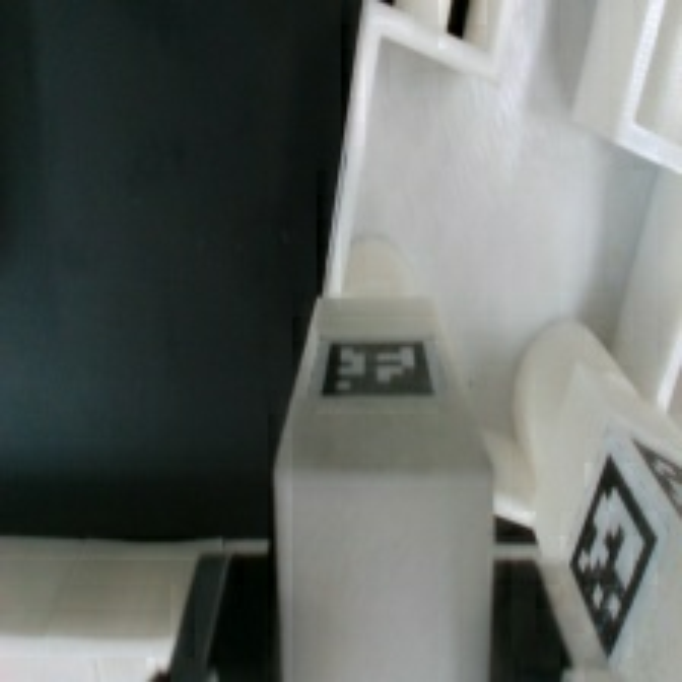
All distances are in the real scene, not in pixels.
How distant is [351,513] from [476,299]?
108 millimetres

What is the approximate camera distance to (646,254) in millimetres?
159

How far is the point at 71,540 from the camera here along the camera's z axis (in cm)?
17.7

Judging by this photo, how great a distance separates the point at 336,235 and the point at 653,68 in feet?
0.335

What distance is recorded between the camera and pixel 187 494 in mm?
176

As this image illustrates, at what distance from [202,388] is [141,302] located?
0.025 metres

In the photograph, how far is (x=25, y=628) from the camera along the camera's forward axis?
154mm

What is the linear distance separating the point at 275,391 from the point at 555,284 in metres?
0.098

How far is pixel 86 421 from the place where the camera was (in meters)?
0.169

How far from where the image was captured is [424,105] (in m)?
0.150

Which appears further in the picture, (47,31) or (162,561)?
(162,561)

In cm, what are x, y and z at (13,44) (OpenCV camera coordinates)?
(-9.9, -4.9, 14.3)

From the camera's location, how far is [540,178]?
0.511 feet

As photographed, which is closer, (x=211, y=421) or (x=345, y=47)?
(x=345, y=47)

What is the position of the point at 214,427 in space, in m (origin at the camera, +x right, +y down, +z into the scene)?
(-0.047, 0.018, 0.171)

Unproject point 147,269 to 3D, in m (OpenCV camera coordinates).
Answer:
(-0.065, -0.012, 0.159)

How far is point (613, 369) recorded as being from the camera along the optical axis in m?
0.150

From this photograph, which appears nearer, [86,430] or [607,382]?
[607,382]

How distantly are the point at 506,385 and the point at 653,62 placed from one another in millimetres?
72

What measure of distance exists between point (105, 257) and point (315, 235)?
0.225 ft

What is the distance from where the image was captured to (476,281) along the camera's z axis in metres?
0.163
